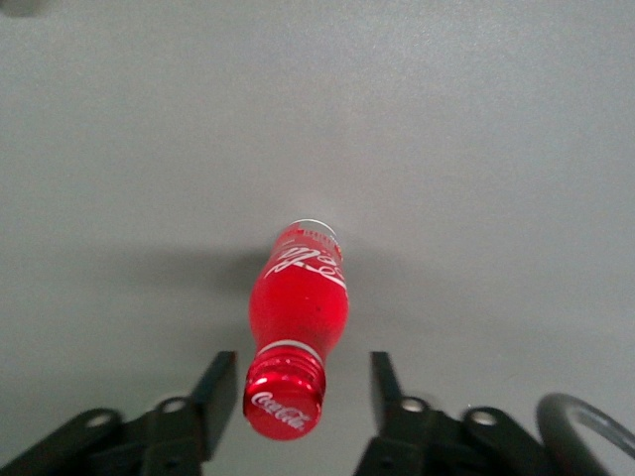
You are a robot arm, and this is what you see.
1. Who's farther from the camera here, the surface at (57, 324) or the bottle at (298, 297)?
the surface at (57, 324)
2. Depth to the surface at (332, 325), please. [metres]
~0.151 metres
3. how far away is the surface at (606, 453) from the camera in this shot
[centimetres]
~35.3 centimetres
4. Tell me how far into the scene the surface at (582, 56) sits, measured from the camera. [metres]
~0.272 metres
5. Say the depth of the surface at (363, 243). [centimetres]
~30.1 centimetres
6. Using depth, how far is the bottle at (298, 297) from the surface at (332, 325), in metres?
~0.018 metres
